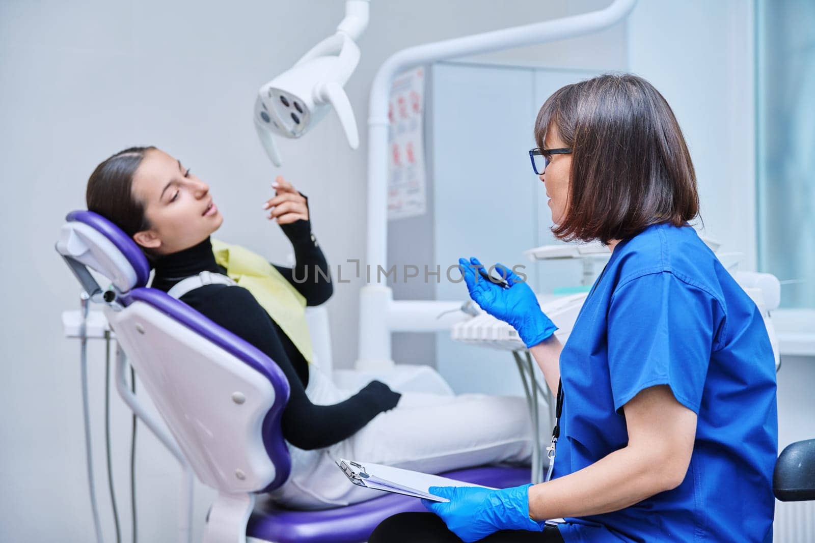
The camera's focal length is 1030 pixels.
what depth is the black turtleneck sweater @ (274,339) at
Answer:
1.8 m
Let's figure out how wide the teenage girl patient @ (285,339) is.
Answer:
0.4 m
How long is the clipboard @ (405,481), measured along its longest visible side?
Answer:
0.3 m
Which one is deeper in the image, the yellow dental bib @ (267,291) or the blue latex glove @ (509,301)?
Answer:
The yellow dental bib
